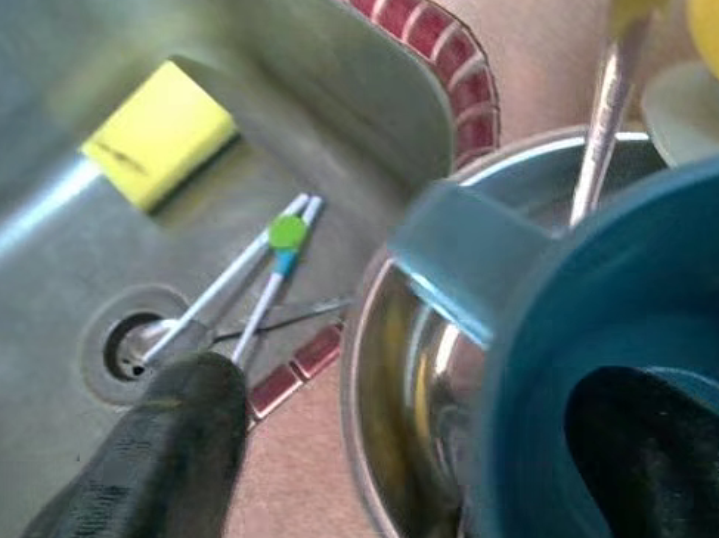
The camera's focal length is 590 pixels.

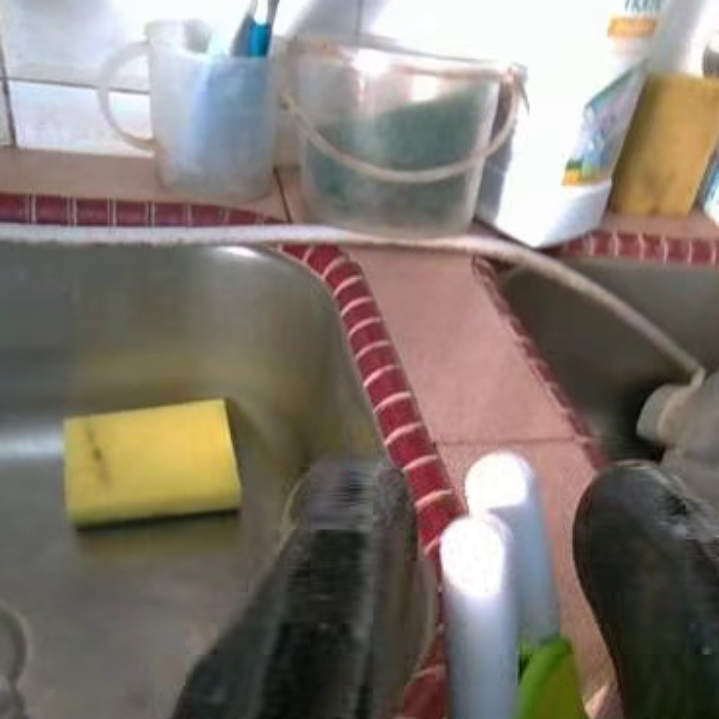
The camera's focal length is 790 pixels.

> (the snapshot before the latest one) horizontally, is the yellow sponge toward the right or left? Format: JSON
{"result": "left"}
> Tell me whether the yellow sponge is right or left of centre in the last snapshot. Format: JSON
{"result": "left"}
